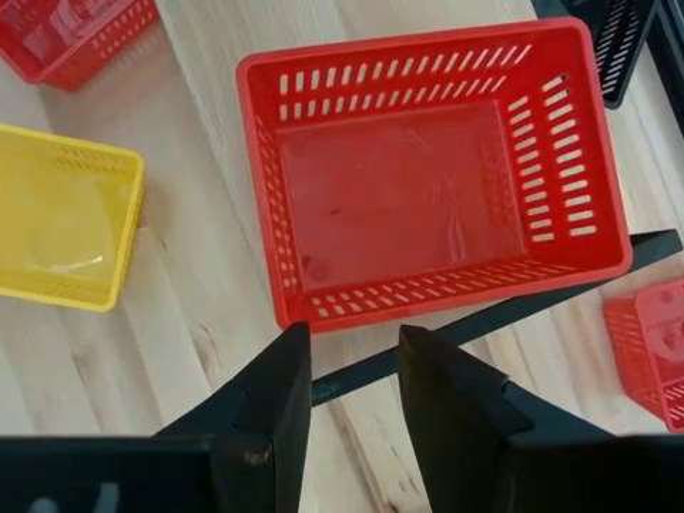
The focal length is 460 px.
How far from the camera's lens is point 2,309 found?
34.8cm

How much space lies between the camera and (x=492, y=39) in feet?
0.668

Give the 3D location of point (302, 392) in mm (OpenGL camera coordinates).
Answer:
(-7, -23, -79)

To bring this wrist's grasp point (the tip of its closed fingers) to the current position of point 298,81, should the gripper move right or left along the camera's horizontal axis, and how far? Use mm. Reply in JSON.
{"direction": "left", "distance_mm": 23}

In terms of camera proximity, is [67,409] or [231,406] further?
[67,409]

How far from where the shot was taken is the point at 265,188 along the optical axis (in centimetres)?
18.3

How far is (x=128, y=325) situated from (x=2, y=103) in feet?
0.678

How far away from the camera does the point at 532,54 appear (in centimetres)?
21.9

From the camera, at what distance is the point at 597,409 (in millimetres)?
420

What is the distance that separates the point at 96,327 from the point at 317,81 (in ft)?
0.900

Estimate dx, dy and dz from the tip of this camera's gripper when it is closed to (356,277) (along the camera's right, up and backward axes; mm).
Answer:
(3, 9, -131)

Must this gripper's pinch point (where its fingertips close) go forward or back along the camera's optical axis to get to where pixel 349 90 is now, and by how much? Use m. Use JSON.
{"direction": "forward", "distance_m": 0.111}

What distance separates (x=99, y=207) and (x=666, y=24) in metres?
0.519

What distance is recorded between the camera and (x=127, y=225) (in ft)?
1.040

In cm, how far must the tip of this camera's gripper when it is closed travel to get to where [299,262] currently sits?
13.0

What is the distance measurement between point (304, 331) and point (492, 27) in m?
0.168

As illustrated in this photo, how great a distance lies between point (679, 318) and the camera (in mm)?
437

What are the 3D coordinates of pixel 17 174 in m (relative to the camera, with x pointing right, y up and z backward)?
(-0.257, 0.065, -0.351)

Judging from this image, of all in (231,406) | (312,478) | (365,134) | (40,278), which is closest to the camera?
(231,406)

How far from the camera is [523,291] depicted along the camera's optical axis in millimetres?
197

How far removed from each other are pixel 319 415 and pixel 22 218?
28.6cm

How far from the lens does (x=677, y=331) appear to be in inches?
17.17

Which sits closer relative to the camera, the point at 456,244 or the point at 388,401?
the point at 456,244

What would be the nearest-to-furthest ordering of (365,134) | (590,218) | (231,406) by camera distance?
1. (231,406)
2. (590,218)
3. (365,134)

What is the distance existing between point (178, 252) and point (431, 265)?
21.9cm

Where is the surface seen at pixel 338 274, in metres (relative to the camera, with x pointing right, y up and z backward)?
(-0.002, -0.009, -0.239)
